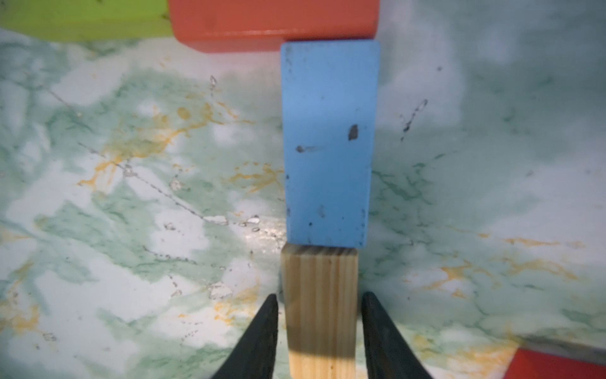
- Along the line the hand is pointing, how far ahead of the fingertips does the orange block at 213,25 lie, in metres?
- Approximately 0.012 metres.
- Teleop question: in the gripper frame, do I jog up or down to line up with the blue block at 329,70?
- You'd move up.
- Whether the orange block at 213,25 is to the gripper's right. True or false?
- False
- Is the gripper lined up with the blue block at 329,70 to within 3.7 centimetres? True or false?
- False
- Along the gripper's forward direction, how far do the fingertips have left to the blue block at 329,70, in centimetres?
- 0.7 centimetres ahead.
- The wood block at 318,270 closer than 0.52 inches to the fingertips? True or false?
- False
